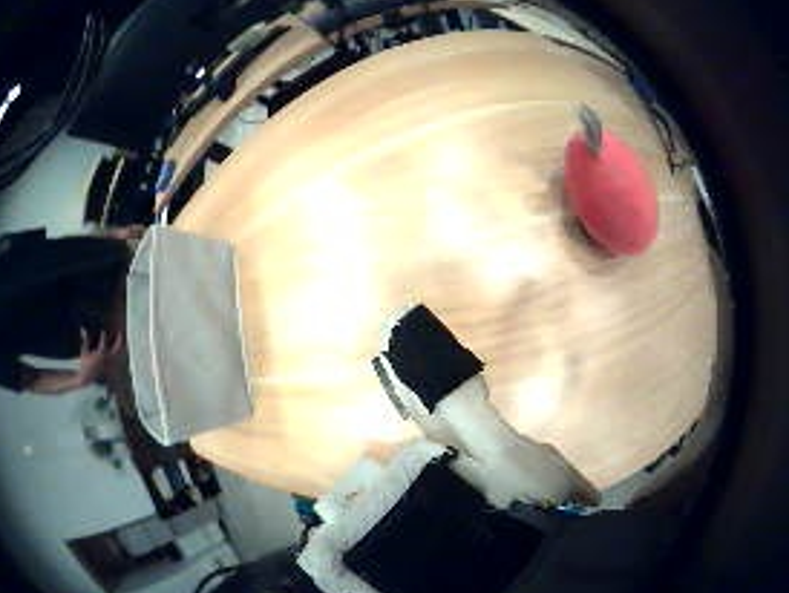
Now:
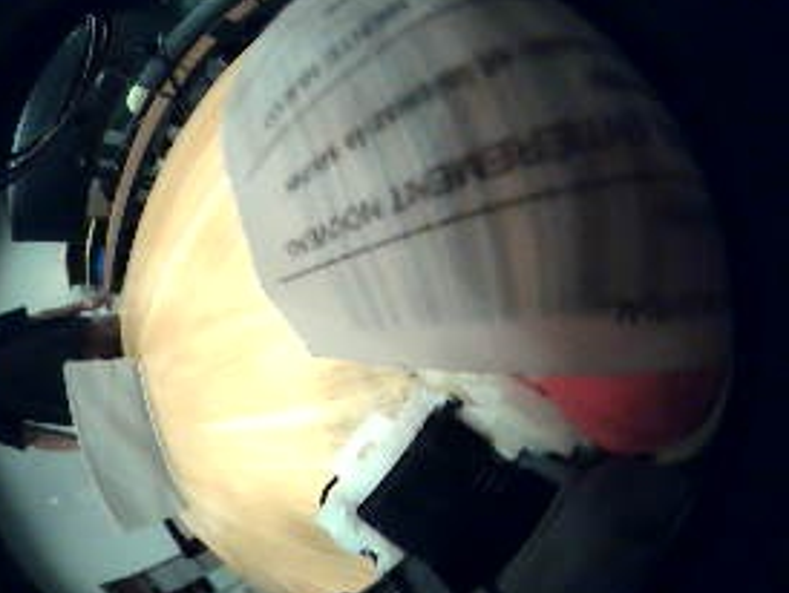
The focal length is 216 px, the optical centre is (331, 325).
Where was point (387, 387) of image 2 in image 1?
[552, 209]
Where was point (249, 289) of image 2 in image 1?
[485, 169]
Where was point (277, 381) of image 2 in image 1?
[505, 207]
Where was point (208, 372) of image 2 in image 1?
[432, 210]
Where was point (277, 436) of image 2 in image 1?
[502, 235]
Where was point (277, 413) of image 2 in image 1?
[504, 222]
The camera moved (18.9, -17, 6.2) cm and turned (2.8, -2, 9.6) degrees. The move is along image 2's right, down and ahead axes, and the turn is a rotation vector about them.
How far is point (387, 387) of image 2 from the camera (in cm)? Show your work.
Same point in image 1: (552, 209)
Lens distortion: too large to triangulate
Estimated depth ≈ 7.2 cm
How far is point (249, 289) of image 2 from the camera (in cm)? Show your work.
Same point in image 1: (485, 169)
Lens distortion: too large to triangulate
Estimated depth ≈ 11.1 cm
